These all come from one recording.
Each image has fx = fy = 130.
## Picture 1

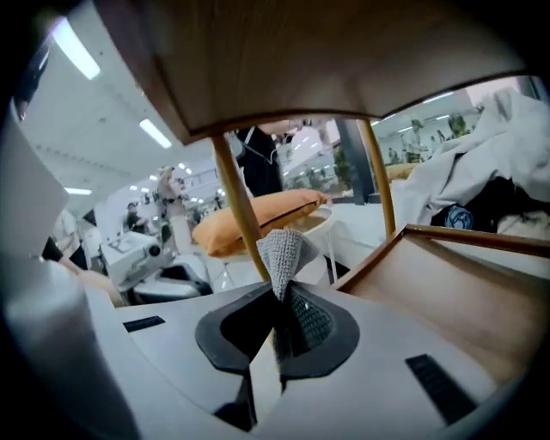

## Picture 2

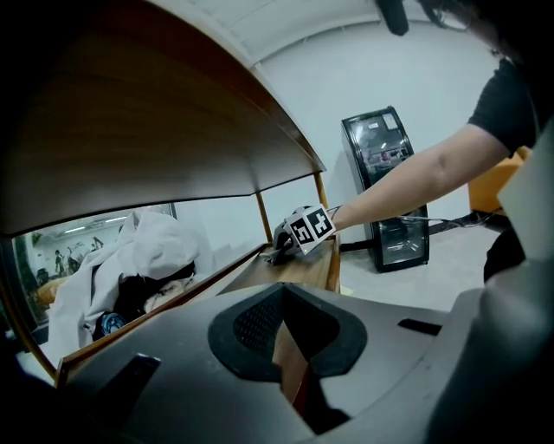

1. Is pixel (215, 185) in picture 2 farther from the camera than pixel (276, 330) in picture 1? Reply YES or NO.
YES.
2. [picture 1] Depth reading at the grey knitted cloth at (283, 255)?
10.0 centimetres.
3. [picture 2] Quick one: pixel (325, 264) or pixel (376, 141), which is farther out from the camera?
Pixel (376, 141).
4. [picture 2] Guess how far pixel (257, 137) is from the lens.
11.3 centimetres.
